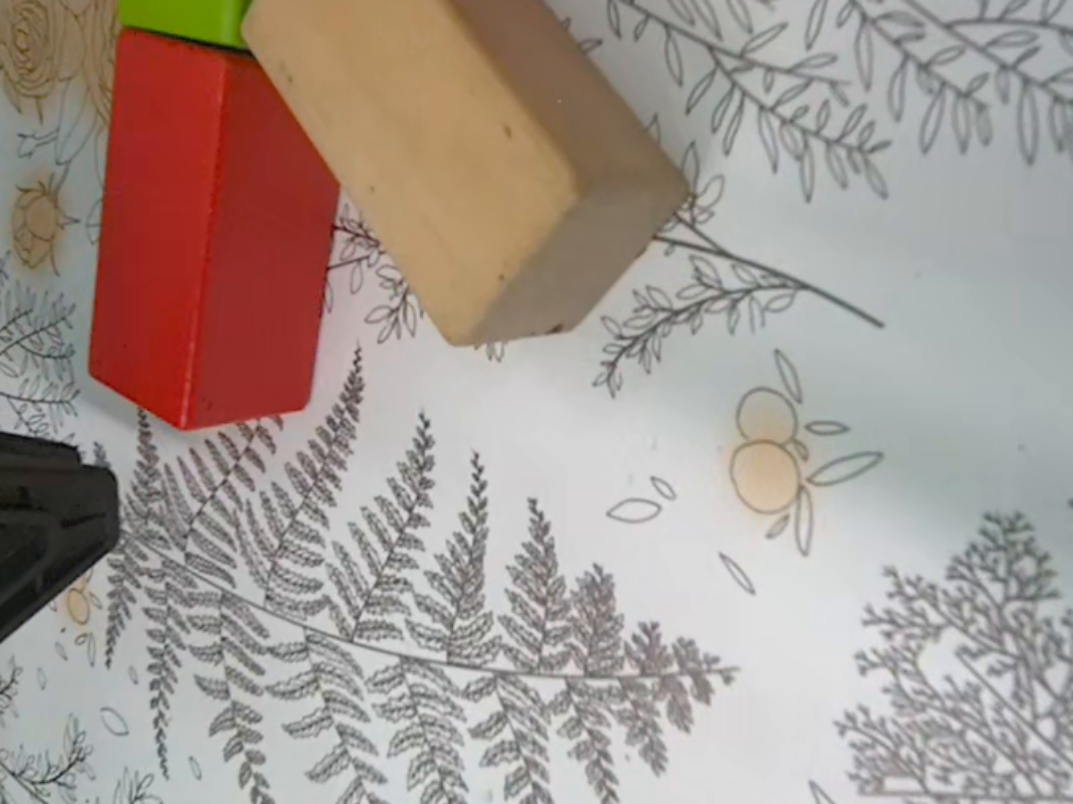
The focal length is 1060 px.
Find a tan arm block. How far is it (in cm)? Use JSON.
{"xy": [509, 178], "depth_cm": 13.4}
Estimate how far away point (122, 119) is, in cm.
17.8
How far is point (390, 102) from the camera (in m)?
0.144
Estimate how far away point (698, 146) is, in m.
0.150
